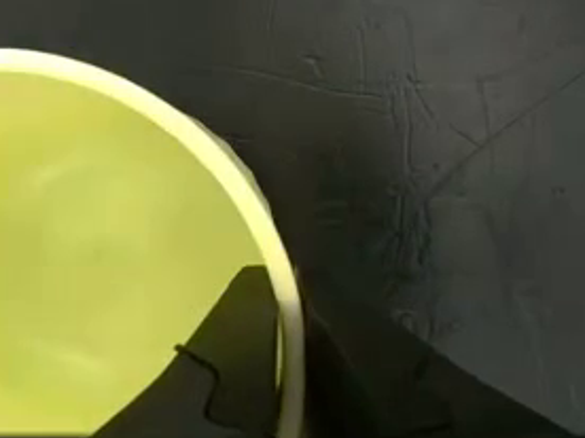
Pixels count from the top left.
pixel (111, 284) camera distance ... 15.7 centimeters
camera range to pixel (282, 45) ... 17.7 centimeters
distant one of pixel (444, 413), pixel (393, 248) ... Pixel (393, 248)
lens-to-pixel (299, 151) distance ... 17.9 centimeters
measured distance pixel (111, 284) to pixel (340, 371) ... 9.5 centimeters
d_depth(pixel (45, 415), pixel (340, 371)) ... 7.3 centimeters
